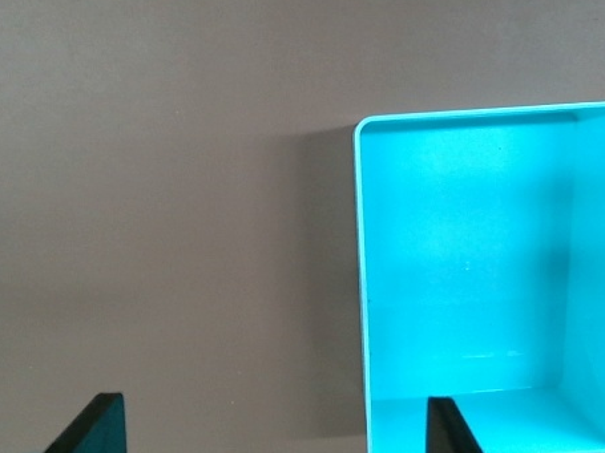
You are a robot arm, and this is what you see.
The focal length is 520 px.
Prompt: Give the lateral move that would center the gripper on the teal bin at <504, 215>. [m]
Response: Something like 0.207 m right.

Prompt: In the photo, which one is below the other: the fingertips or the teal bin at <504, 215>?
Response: In the photo, the fingertips are below the teal bin at <504, 215>.

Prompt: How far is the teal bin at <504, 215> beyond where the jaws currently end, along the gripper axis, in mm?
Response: About 359 mm.

